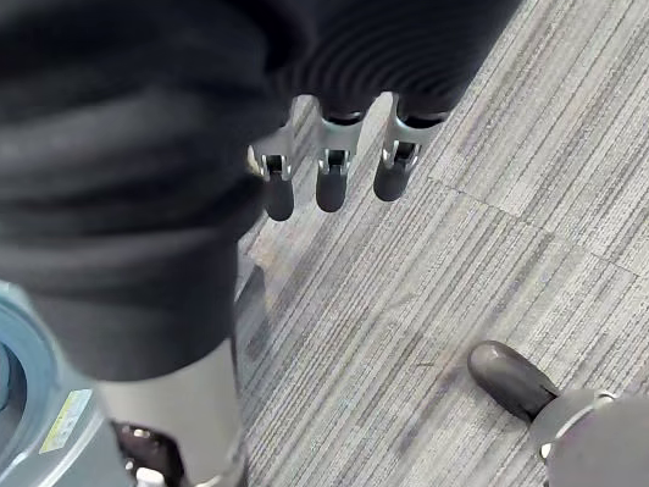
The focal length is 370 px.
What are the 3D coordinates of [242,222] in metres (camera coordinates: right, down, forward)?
(-0.014, -0.003, 0.061)

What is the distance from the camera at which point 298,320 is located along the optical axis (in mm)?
626

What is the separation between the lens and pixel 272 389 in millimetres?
620

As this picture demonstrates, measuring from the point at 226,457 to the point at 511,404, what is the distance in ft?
1.640

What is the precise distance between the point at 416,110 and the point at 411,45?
3.4cm

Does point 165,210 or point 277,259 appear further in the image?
point 277,259

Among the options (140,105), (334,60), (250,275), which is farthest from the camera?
(250,275)

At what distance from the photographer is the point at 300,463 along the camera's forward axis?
582 millimetres

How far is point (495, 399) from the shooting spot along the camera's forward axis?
1.599ft

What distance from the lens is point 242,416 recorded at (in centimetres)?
63.1

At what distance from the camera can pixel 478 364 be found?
49.1cm

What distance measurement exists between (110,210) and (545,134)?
62.6 cm

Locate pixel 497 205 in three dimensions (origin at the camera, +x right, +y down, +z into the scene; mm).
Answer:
(255, -56, 550)

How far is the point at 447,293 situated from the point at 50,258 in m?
0.554

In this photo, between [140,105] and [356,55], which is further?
[356,55]

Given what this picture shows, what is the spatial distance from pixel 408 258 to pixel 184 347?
0.541 metres

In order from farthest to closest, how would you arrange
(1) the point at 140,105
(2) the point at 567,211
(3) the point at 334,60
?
(2) the point at 567,211 > (3) the point at 334,60 > (1) the point at 140,105

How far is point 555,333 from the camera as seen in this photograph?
50.1cm

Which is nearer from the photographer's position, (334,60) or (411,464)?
(334,60)

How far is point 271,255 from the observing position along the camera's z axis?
0.667m

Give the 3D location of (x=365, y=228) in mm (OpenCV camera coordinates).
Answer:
(68, -24, 613)

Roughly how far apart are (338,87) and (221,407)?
7.1 centimetres

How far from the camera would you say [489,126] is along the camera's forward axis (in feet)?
1.879
